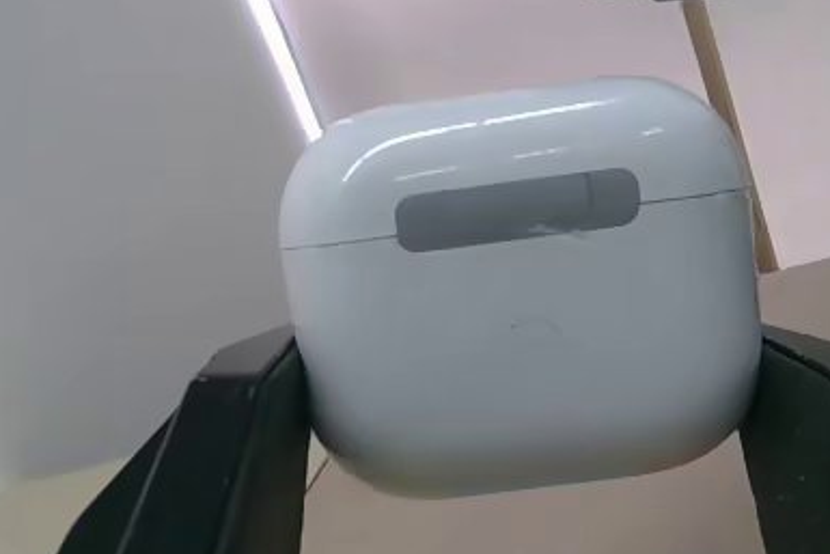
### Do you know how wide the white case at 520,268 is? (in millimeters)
47 millimeters.

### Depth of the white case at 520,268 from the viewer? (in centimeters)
8.6 centimeters.

